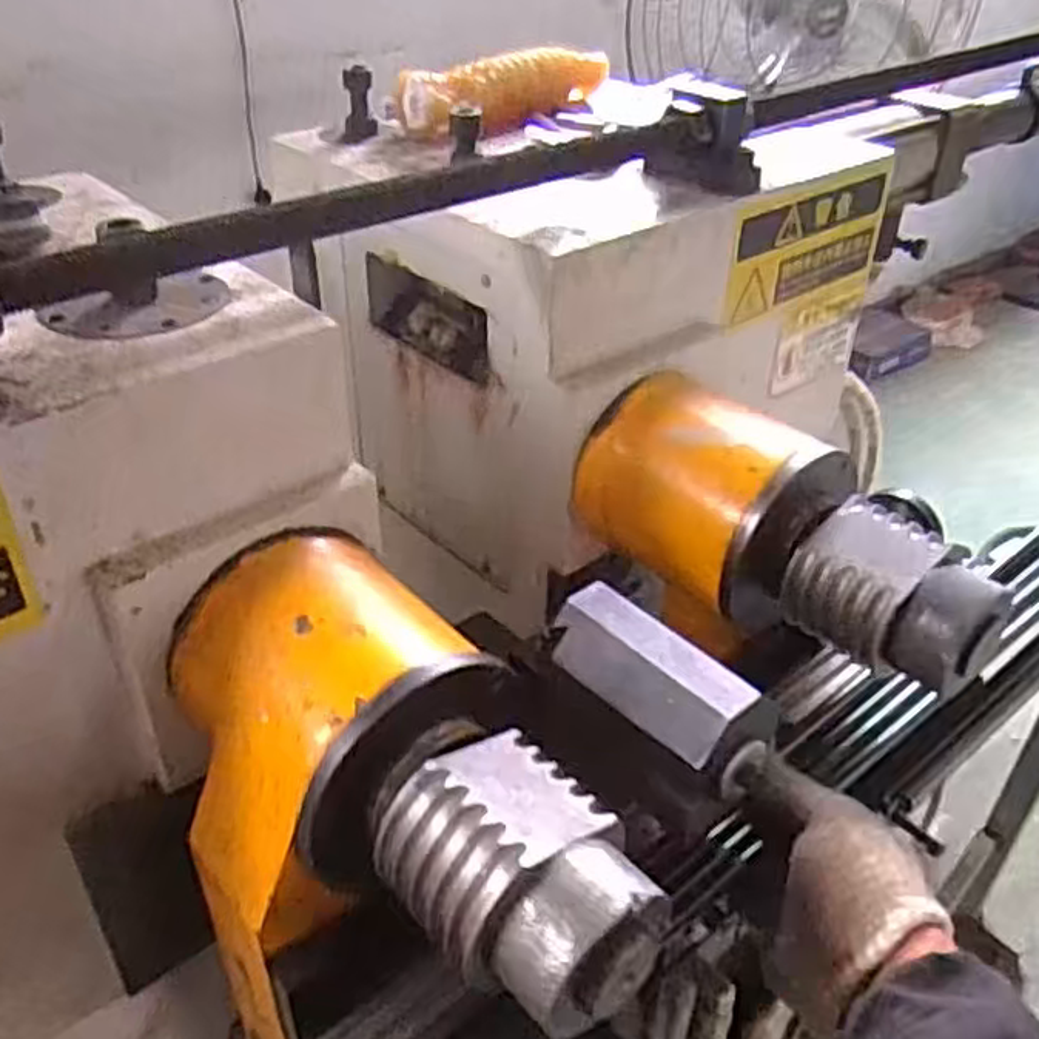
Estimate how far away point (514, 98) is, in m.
0.81
